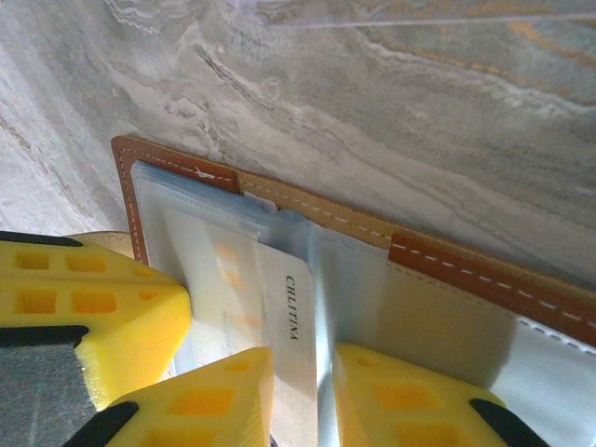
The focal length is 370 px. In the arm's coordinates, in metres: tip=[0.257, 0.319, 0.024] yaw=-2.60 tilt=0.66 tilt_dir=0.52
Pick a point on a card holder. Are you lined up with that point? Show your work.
Card holder: pixel (382, 304)
Spot straight below the gripper: (303, 361)
Offset right in the image: about 0.017 m
Offset up in the image: about 0.022 m
Image right, in the arm's axes = (cos(yaw), sin(yaw)) = (cos(-2.60), sin(-2.60)) = (-0.857, -0.516)
Image up, in the arm's axes = (-sin(yaw), cos(yaw)) = (0.516, -0.857)
Move = offset right * image right + offset up * image up = 0.017 * (-0.857, -0.516) + 0.022 * (0.516, -0.857) = (-0.003, -0.028) m
Goal = tip + move = (0.257, 0.319) + (-0.003, -0.028) = (0.254, 0.291) m
Distance to move = sqrt((-0.003)^2 + (-0.028)^2) = 0.028 m
Lined up (within 0.02 m)? 0.028 >= 0.02, so no
